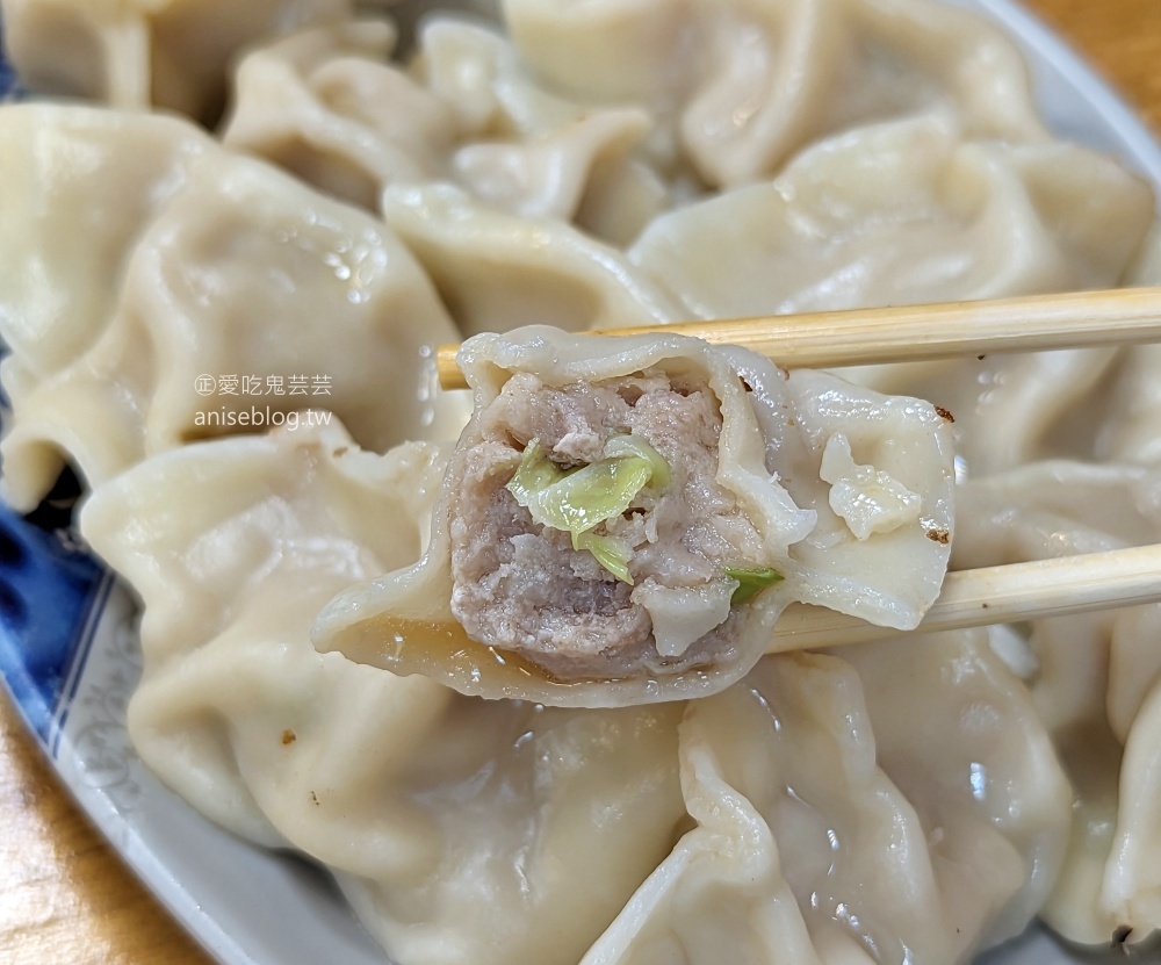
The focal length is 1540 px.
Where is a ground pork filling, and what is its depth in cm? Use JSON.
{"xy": [656, 526], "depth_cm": 11.7}
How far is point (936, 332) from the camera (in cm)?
13.4
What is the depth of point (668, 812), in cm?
13.9
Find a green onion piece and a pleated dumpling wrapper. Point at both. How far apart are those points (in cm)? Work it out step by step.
Green onion piece: at (589, 494), depth: about 11.6 cm
Pleated dumpling wrapper: at (653, 521), depth: about 11.6 cm
Gap across the image: about 0.5 cm
Depth gap = 11.6 - 11.6 = 0.0 cm
Distance = sqrt(gap across the image^2 + depth gap^2) = sqrt(0.5^2 + 0.0^2) = 0.5 cm
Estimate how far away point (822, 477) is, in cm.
12.6
